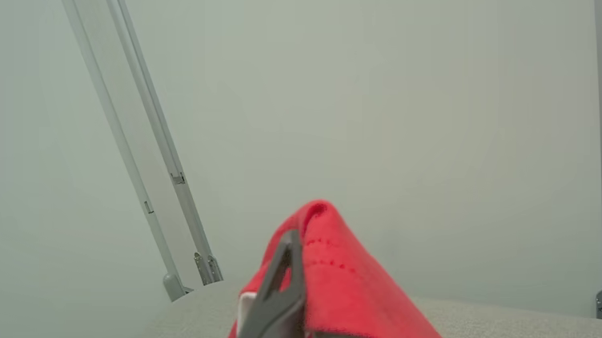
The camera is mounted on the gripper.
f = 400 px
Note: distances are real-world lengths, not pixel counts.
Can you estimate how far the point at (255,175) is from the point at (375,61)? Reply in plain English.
Looks like 409mm.
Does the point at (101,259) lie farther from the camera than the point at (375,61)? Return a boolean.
true
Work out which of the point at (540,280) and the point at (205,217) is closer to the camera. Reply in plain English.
It's the point at (540,280).
